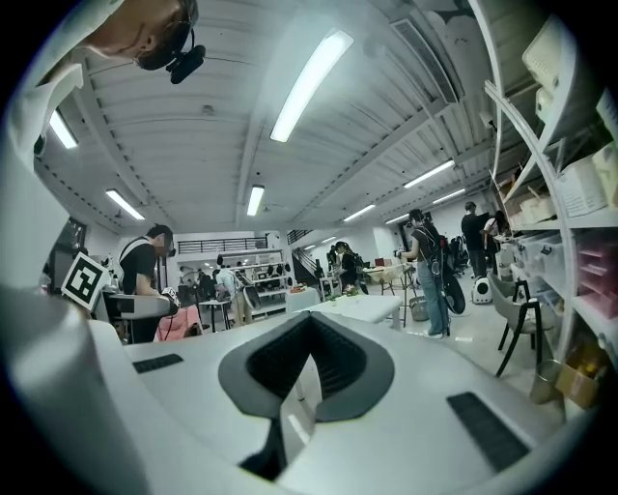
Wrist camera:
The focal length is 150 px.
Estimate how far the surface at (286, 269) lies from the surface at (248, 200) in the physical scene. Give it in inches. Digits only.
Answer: 87.1
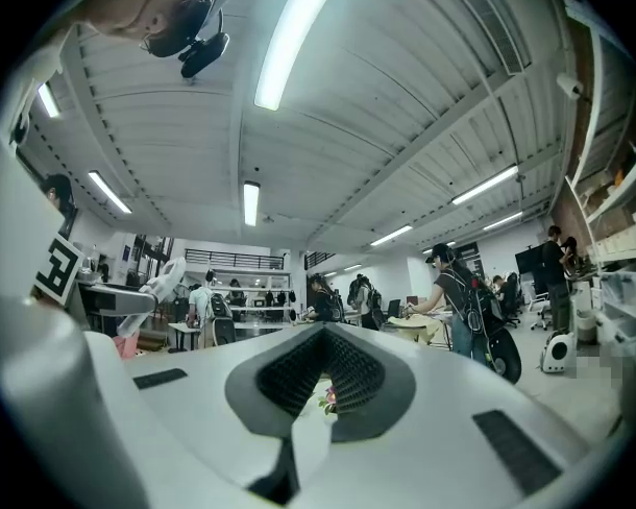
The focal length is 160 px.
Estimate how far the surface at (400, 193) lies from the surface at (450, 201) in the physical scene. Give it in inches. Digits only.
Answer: 52.8
